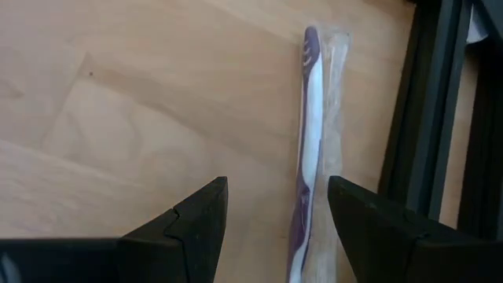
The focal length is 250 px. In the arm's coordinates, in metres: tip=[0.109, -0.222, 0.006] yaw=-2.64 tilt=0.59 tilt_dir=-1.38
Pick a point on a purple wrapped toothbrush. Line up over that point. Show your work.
Purple wrapped toothbrush: pixel (309, 149)
Spot straight below the gripper: (270, 186)
Error right in the image ≈ 0.018 m
Error up in the image ≈ 0.018 m
Image right, in the arm's axes = (cos(yaw), sin(yaw)) = (cos(-2.64), sin(-2.64)) = (-0.877, -0.481)
Image up, in the arm's axes = (-sin(yaw), cos(yaw)) = (0.481, -0.877)
Move = error right × image right + error up × image up = 0.018 × (-0.877, -0.481) + 0.018 × (0.481, -0.877) = (-0.007, -0.024) m
Target = tip + move = (0.109, -0.222) + (-0.007, -0.024) = (0.102, -0.246) m
Distance to move = √((-0.007)² + (-0.024)²) = 0.025 m
Lined up to begin with (within 0.02 m)? 0.025 ≥ 0.02, so no
